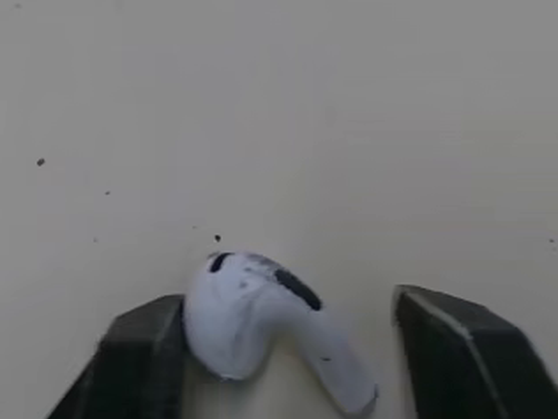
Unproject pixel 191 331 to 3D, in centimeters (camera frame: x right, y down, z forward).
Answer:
(-1.2, 1.6, 9.1)

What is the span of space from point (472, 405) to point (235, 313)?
31 mm

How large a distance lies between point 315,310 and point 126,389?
1.20 inches

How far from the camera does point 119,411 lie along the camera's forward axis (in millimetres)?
68

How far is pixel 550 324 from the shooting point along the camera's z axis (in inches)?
4.19

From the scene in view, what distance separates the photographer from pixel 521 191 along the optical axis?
0.112m

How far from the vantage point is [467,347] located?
0.249 feet

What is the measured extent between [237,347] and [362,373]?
0.019m

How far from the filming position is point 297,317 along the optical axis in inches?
3.56

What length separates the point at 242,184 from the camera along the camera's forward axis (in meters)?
0.110

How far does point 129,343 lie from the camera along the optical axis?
2.98 inches

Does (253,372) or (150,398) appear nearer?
(150,398)

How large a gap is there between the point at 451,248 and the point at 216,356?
4.2 cm

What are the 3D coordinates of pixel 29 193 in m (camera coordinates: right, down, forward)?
(-0.040, -0.002, 0.109)

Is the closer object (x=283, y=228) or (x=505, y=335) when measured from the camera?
(x=505, y=335)

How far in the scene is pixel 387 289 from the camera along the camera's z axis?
0.106 metres

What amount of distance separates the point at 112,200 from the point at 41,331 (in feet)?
0.076

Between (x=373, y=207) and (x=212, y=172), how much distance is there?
2.6 cm

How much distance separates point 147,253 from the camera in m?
0.106

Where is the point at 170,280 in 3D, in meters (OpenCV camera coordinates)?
(-0.017, 0.011, 0.105)
